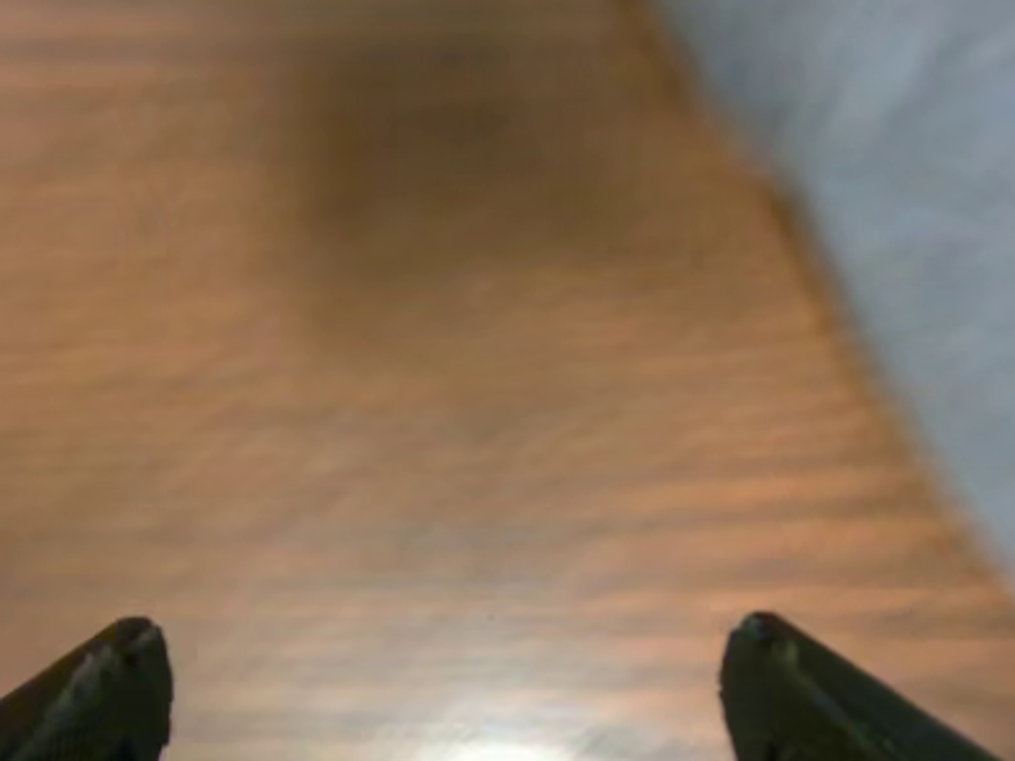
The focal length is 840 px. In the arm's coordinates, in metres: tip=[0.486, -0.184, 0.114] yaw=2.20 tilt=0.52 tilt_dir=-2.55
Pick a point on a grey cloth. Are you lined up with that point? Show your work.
Grey cloth: at (982, 60)
Spot straight below the gripper: (435, 524)
Error right in the image ≈ 0.144 m
Error up in the image ≈ 0.124 m
Image right, in the arm's axes = (cos(yaw), sin(yaw)) = (cos(2.20), sin(2.20)) = (-0.589, 0.808)
Image up, in the arm's axes = (-sin(yaw), cos(yaw)) = (-0.808, -0.589)
Move = error right × image right + error up × image up = 0.144 × (-0.589, 0.808) + 0.124 × (-0.808, -0.589) = (-0.185, 0.043) m
Target = tip + move = (0.486, -0.184) + (-0.185, 0.043) = (0.301, -0.141) m
Length of the move = √((-0.185)² + 0.043²) = 0.190 m
Lined up (within 0.02 m)? 0.190 ≥ 0.02, so no
